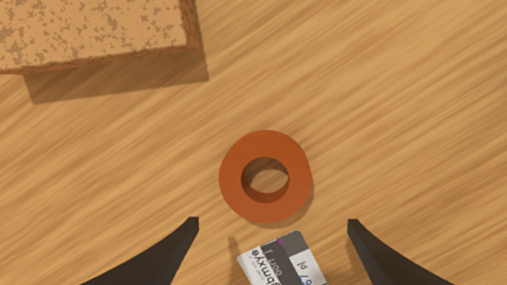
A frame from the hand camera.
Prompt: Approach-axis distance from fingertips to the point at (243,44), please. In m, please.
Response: 0.048 m.

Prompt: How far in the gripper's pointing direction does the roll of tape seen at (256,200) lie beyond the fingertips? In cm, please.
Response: 3.8 cm ahead.

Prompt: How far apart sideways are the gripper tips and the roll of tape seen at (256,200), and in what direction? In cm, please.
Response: About 1.1 cm to the left.

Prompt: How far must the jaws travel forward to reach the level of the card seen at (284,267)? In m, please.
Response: Approximately 0.056 m.

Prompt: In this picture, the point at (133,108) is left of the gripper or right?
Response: That's left.

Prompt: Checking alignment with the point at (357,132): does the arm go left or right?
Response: It's right for the point at (357,132).

